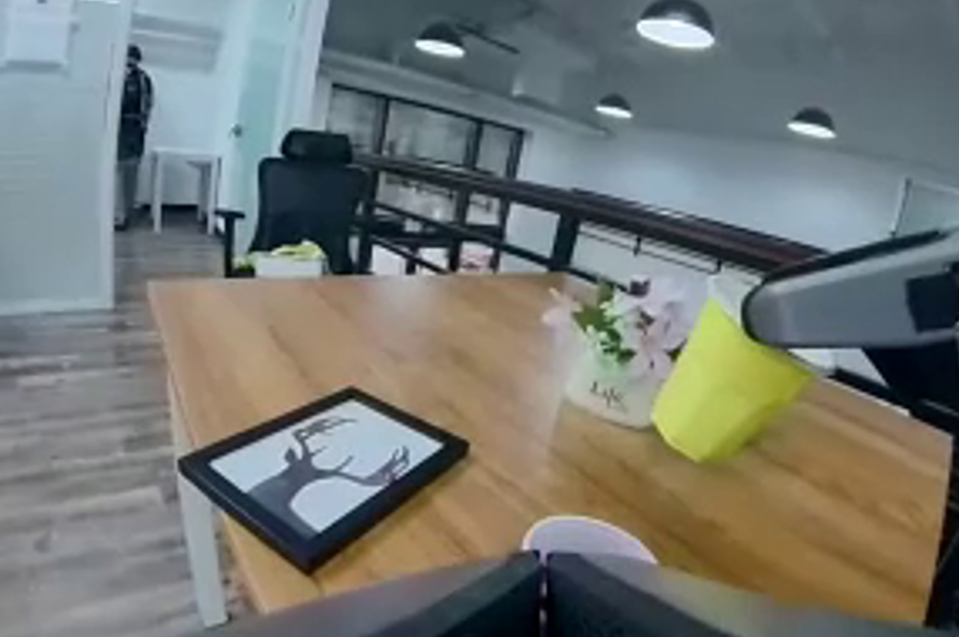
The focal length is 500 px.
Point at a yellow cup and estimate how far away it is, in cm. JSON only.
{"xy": [732, 383], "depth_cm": 21.7}
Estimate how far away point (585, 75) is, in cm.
595.1
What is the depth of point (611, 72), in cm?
588.6
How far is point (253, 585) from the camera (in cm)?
28.1
